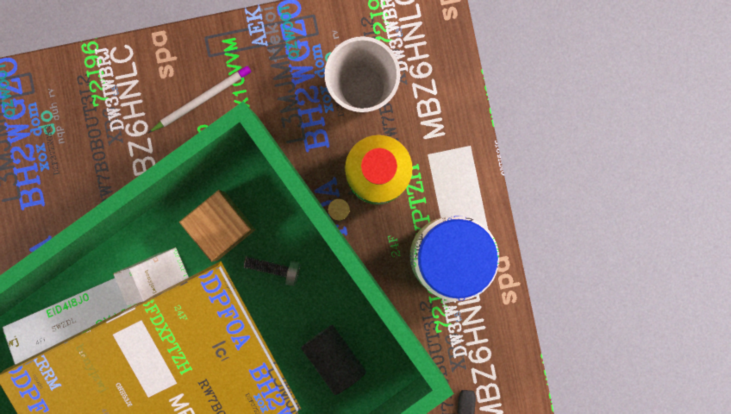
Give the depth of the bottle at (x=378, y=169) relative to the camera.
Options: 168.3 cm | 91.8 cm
91.8 cm
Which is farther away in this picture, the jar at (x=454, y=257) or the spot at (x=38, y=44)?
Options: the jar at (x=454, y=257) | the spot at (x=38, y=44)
the spot at (x=38, y=44)
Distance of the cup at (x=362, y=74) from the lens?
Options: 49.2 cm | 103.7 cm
103.7 cm
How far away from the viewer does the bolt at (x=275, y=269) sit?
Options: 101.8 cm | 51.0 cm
101.8 cm
